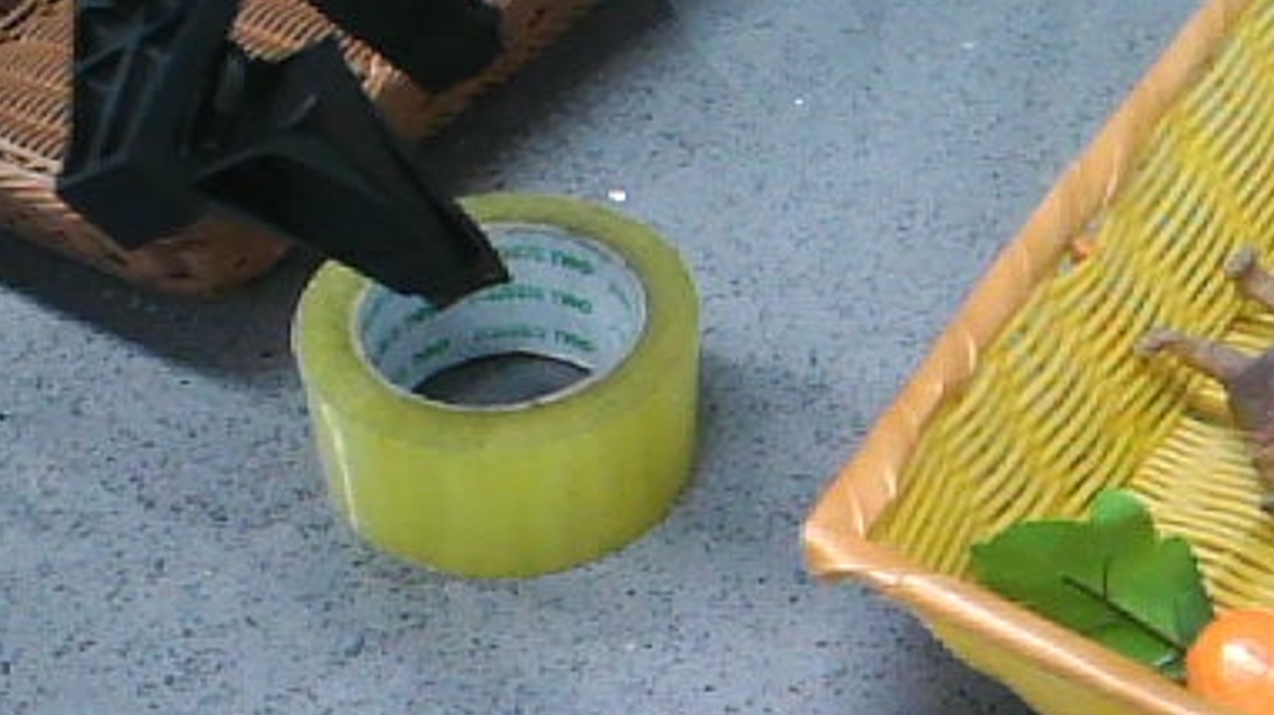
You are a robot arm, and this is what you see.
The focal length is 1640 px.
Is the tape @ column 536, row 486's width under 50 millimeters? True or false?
false
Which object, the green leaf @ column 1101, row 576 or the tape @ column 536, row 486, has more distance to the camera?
the tape
